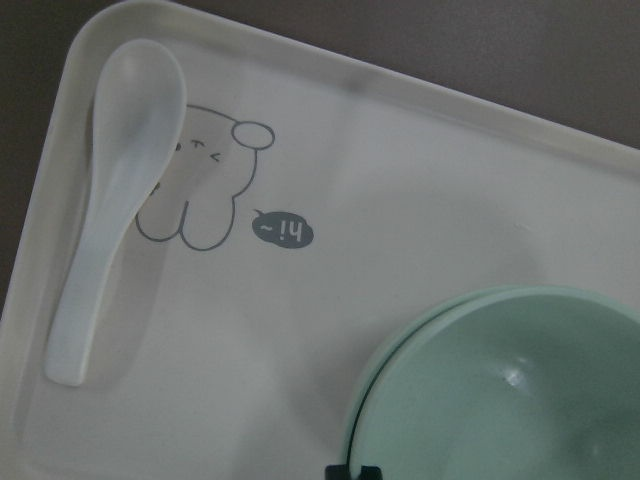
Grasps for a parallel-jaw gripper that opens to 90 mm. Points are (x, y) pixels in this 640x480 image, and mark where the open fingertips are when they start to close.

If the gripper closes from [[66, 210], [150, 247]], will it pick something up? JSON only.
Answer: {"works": true}

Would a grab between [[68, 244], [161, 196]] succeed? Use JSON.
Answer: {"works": false, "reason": "finger_hits_object"}

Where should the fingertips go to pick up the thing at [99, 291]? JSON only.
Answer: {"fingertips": [[64, 204], [165, 236]]}

